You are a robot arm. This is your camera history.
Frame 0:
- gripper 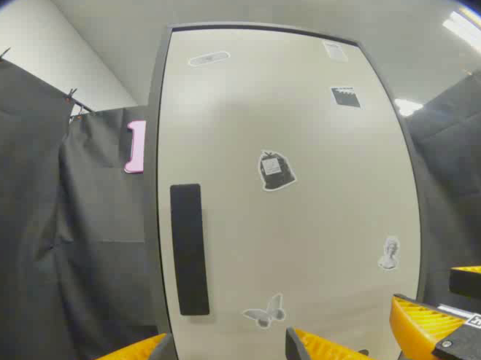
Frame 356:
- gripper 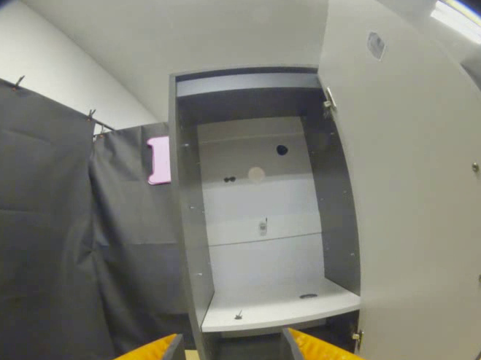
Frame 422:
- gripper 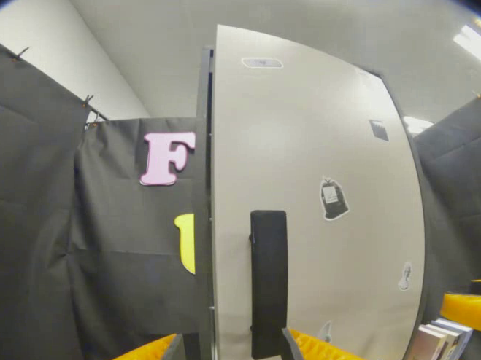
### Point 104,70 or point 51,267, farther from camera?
point 104,70

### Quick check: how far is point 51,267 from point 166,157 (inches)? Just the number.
30.2

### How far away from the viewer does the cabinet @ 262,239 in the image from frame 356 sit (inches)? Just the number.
27.0

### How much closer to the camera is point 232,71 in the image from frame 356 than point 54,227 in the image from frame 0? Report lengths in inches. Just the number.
12.0

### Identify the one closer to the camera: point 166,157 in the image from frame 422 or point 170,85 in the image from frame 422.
point 166,157 in the image from frame 422

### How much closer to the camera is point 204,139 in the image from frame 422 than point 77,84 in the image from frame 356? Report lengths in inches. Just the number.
47.1

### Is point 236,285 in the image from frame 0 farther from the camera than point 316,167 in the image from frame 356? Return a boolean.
False

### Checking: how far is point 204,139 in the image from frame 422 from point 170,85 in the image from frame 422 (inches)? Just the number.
111.3

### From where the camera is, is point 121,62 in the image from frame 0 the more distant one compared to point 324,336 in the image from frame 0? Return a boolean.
True

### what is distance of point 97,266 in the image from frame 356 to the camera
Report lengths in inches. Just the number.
36.2

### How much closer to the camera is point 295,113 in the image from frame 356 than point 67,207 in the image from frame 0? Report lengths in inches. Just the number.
6.3

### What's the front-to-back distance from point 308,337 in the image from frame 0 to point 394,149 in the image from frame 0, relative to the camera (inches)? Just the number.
7.6

